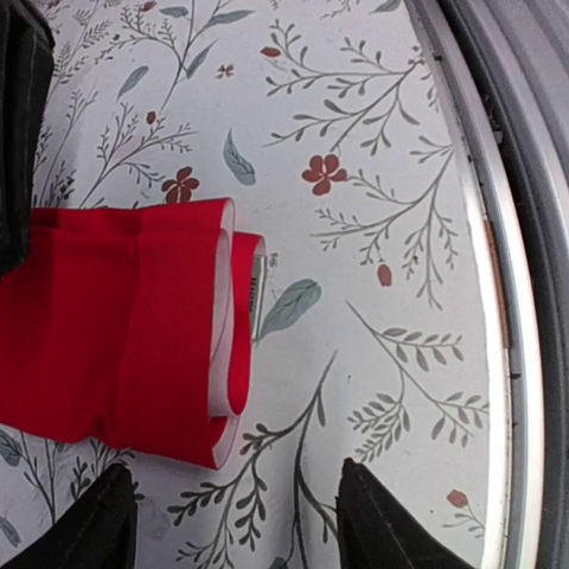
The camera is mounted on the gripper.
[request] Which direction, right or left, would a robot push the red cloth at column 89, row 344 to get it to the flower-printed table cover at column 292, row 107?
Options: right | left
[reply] right
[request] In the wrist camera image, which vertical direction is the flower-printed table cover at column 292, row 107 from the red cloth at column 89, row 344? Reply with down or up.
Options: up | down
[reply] up
